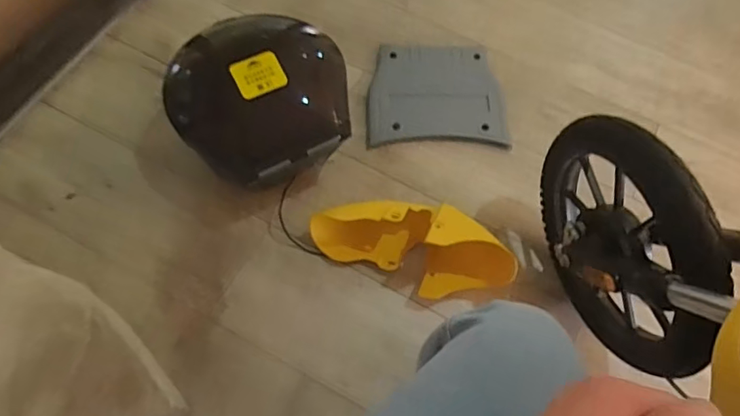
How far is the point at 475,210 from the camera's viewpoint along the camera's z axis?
1.010 meters

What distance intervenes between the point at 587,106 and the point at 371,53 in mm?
472

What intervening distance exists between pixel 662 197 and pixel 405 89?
0.571 metres

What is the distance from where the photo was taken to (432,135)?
1.055 m

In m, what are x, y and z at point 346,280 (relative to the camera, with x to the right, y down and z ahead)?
(-0.041, 0.129, 0.937)

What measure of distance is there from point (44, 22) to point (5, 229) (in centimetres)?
43.2

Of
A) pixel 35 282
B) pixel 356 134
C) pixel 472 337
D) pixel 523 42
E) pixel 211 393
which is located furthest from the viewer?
pixel 523 42

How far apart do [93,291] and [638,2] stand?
49.71 inches

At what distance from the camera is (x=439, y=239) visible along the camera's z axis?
0.830 metres

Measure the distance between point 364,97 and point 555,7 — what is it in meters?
0.493

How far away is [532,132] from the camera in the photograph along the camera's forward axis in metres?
1.042

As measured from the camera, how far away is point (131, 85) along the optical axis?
3.593 feet

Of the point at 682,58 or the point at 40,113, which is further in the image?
the point at 682,58

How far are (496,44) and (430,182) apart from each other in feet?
1.227

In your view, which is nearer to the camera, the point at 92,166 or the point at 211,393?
the point at 211,393

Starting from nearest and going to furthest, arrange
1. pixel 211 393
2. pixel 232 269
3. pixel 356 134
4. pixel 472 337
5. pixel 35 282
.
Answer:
pixel 472 337 < pixel 35 282 < pixel 211 393 < pixel 232 269 < pixel 356 134

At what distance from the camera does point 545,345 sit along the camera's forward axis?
0.382 metres

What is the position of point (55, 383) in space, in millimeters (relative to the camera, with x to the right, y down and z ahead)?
(-453, 254, 775)

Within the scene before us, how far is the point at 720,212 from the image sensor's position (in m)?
1.008

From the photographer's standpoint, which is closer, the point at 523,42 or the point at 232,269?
the point at 232,269

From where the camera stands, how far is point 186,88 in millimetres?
877

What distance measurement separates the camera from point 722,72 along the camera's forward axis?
1.138 meters

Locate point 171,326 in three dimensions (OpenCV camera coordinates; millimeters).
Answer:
(-336, 202, 904)
